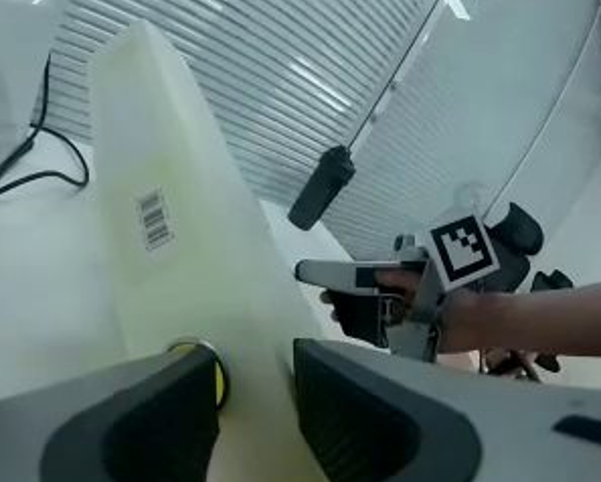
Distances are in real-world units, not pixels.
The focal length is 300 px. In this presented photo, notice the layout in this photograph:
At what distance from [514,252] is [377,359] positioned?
1.702m

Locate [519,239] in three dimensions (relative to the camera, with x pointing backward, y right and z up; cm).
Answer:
(-139.4, 107.2, -2.5)

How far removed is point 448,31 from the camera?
701 mm

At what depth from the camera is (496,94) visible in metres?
0.976

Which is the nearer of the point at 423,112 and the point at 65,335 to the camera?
the point at 65,335

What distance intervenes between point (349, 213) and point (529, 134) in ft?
3.568

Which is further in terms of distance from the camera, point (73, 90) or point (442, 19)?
point (442, 19)

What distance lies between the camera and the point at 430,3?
0.628 metres

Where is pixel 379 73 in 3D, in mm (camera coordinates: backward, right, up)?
(-698, 211, 411)

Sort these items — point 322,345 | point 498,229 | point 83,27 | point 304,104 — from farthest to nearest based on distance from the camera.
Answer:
1. point 498,229
2. point 304,104
3. point 83,27
4. point 322,345

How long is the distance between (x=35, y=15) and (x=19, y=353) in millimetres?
328

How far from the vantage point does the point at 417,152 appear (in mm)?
949

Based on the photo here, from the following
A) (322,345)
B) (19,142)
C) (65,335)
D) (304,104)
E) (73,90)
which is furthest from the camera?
(304,104)

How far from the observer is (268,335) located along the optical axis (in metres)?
0.119

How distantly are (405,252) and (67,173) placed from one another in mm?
476

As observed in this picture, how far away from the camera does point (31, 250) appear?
25.1 centimetres

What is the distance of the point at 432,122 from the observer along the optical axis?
89.4 cm

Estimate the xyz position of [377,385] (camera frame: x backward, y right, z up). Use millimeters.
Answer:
(-82, 21, -40)

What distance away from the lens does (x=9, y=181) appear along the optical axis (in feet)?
0.918

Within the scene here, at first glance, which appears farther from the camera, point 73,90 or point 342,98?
point 342,98

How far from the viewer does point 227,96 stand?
0.563 meters

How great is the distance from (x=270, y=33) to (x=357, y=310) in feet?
1.742

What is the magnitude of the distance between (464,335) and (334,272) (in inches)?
5.89
